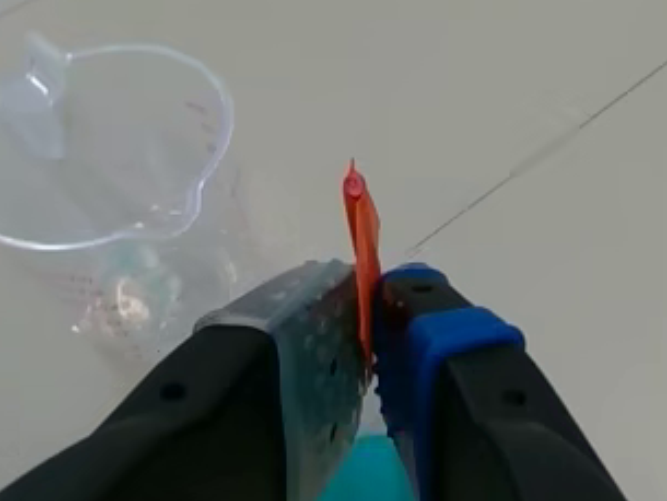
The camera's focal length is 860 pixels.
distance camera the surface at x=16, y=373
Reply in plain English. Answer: The depth at the surface at x=16, y=373 is 35.0 centimetres.
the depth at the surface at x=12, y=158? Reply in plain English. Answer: The camera's distance to the surface at x=12, y=158 comes out to 32.4 centimetres.
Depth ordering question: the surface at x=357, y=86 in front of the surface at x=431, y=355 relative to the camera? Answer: no
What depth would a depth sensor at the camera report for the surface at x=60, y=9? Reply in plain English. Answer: The picture puts the surface at x=60, y=9 at a depth of 46.6 centimetres.
